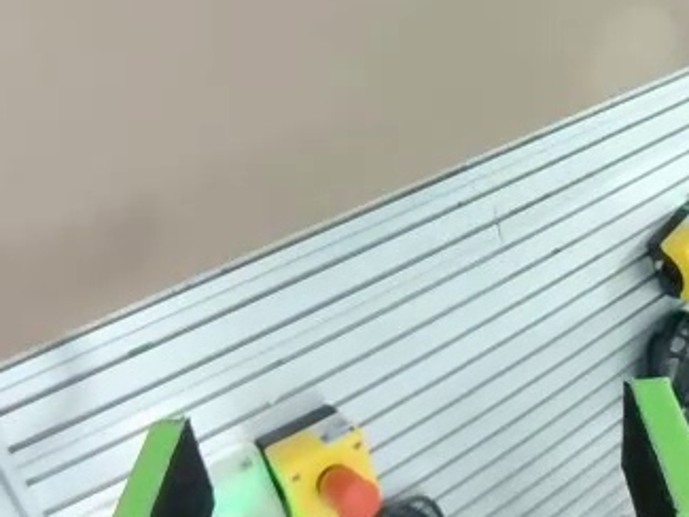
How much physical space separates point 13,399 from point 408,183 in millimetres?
329

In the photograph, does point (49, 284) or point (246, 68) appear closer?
point (49, 284)

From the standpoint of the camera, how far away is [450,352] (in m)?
0.72

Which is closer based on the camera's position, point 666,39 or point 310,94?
point 310,94

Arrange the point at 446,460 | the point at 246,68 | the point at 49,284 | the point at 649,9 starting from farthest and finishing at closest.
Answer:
1. the point at 446,460
2. the point at 649,9
3. the point at 246,68
4. the point at 49,284

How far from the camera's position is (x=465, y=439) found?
0.75m

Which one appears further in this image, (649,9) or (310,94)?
(649,9)

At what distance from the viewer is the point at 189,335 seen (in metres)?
0.59

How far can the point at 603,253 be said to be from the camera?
31.21 inches

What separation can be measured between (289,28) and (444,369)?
0.39 metres

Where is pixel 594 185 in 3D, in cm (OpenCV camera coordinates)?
(25.9, -7.4, 76.7)

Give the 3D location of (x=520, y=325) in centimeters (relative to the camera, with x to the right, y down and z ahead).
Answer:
(17.5, 6.8, 75.5)

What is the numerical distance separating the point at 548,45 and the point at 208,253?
28.5cm

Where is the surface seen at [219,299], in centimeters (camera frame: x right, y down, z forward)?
(-9.8, 3.3, 59.9)

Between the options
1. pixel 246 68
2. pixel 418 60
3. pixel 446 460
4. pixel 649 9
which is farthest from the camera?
pixel 446 460

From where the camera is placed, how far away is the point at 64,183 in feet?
1.28

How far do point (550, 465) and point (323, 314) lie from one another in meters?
0.35

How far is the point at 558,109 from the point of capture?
1.787ft

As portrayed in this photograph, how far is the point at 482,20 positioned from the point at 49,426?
43.3 cm

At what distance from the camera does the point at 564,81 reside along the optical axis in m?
0.54

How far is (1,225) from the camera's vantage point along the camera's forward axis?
1.240 feet

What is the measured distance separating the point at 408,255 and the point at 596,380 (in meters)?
0.31

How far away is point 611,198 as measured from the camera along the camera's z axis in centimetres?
78.3
